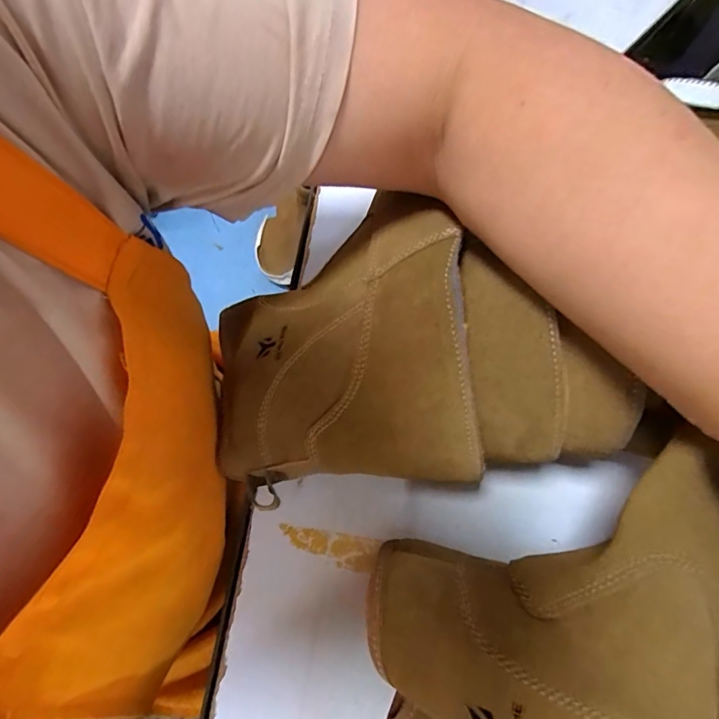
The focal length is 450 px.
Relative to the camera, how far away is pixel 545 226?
0.162 metres

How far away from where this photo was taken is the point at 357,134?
187 mm

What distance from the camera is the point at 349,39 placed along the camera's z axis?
165 mm

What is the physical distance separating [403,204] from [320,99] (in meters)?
0.087

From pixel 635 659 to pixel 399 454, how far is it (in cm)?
12.0

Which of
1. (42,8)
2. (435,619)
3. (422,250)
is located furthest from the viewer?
(422,250)

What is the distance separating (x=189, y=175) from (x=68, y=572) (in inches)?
6.67

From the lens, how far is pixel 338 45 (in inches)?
6.46

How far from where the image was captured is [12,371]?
0.572 feet

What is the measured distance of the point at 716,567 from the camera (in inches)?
6.64

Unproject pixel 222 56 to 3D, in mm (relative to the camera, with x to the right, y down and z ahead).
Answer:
(-48, -106, 157)

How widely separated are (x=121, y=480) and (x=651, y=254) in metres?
0.215

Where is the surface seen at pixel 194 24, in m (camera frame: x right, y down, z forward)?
(-0.056, -0.115, 0.153)

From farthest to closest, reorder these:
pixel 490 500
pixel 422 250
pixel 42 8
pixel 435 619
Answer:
pixel 490 500 > pixel 422 250 > pixel 435 619 > pixel 42 8

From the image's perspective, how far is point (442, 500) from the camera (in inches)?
11.62

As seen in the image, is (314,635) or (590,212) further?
(314,635)

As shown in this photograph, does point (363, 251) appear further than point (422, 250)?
Yes

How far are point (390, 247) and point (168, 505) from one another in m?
0.168

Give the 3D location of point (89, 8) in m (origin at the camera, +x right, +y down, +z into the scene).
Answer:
(-0.086, -0.111, 0.142)

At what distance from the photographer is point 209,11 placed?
0.504ft

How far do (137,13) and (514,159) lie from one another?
13.8cm

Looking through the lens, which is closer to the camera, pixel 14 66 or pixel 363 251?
pixel 14 66

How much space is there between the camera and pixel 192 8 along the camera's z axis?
0.152m
